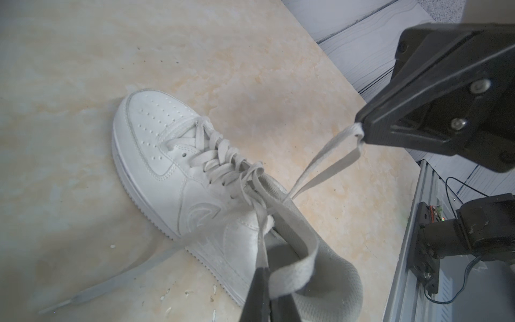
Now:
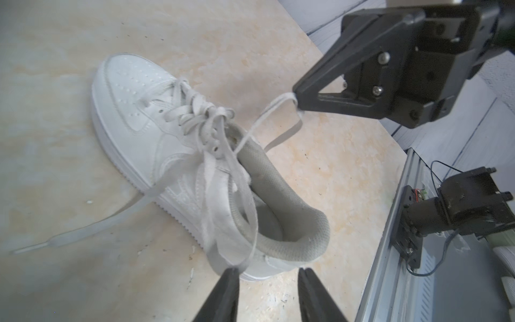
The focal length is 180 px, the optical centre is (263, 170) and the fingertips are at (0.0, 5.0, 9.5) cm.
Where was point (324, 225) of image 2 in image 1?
[356, 284]
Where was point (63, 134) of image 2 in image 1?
[85, 174]
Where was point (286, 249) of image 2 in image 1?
[318, 312]
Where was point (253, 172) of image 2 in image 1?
[277, 215]
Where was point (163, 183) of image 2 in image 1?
[190, 238]
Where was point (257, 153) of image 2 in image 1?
[284, 201]
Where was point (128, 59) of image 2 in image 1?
[148, 97]
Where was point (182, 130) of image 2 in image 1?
[208, 178]
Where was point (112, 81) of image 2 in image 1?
[134, 122]
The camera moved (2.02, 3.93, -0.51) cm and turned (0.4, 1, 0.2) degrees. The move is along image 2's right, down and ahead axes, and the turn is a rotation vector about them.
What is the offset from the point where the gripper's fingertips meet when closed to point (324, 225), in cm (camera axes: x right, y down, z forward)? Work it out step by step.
In image 1: (356, 284)
Lens distortion: small
With the camera's turn undone = (356, 284) rotated by (-0.4, -1, -0.2) degrees = (353, 284)
Parallax in y = 284 - 225 = 59 px
Pixels from centre = 284 - 170 = 114 px
Depth = (focal length · move down - pixels from centre · move ahead) / parallax = (180 · 3.93 - 114 · (-0.51)) / 59 = (707.4 - (-58.14)) / 59 = 765.54 / 59 = 13.0 cm
Right of the camera ≈ 4.3 cm
Down from the camera ≈ 3.7 cm
From the fingertips = (right, down, depth) - fingertips = (4.3, 3.7, 13.0) - (0.0, 5.0, 9.5) = (4.3, -1.3, 3.5) cm
Would closing now pinch that exact spot? no
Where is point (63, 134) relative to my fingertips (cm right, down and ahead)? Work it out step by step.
In image 1: (85, 174)
Lens distortion: small
With the camera's turn undone = (85, 174) rotated by (-0.4, -1, -0.2) degrees = (79, 176)
Parallax in y = 176 - 134 = 42 px
Pixels from centre = 176 - 170 = 6 px
Depth = (focal length · move down - pixels from centre · move ahead) / parallax = (180 · 3.93 - 6 · (-0.51)) / 42 = (707.4 - (-3.06)) / 42 = 710.46 / 42 = 16.9 cm
Right of the camera ≈ -18.8 cm
Down from the camera ≈ -3.2 cm
From the fingertips = (right, down, depth) - fingertips = (-18.8, -3.2, 16.9) - (0.0, 5.0, 9.5) = (-18.8, -8.2, 7.4) cm
Would closing now pinch that exact spot? no
